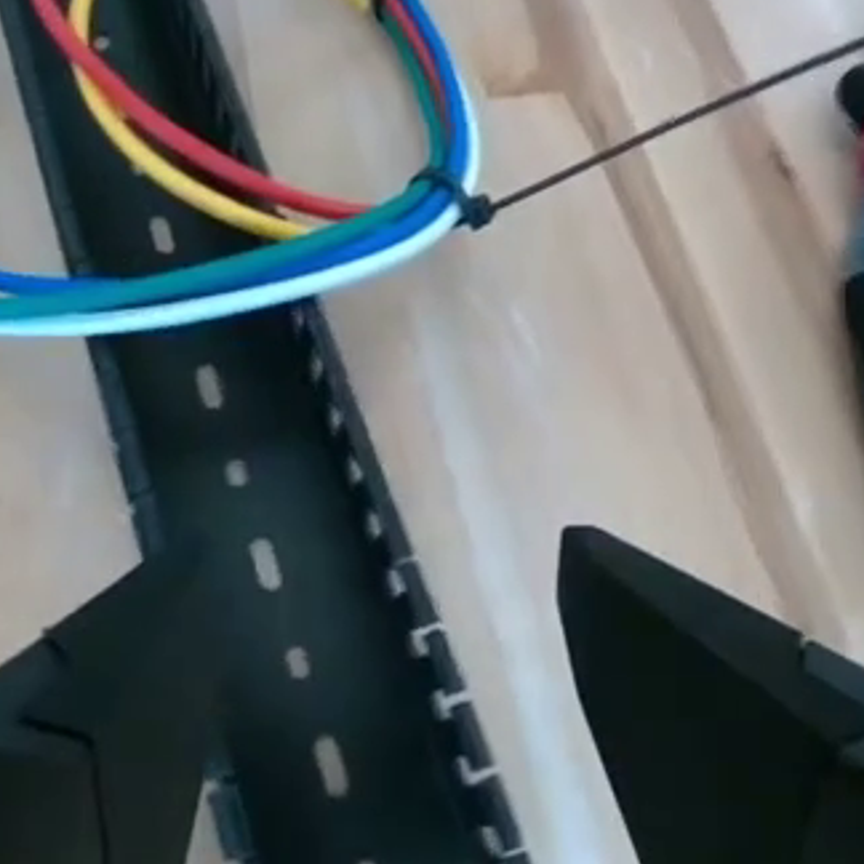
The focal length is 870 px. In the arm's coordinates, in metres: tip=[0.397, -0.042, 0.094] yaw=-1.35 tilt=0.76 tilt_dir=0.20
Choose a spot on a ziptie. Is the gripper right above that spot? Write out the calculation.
Ziptie: pixel (684, 116)
Going straight down, the gripper lands at: (367, 676)
Offset right in the picture: about 0.104 m
Offset up in the picture: about 0.174 m
Picture right, in the arm's axes = (cos(yaw), sin(yaw)) = (cos(-1.35), sin(-1.35)) = (0.219, -0.976)
Picture up, in the arm's axes = (-sin(yaw), cos(yaw)) = (0.976, 0.219)
Move = offset right * picture right + offset up * picture up = 0.104 * (0.219, -0.976) + 0.174 * (0.976, 0.219) = (0.193, -0.063) m
New position = tip + move = (0.397, -0.042) + (0.193, -0.063) = (0.590, -0.105) m
Distance to move = sqrt(0.193^2 + (-0.063)^2) = 0.203 m
Lined up (within 0.02 m)? 0.203 >= 0.02, so no
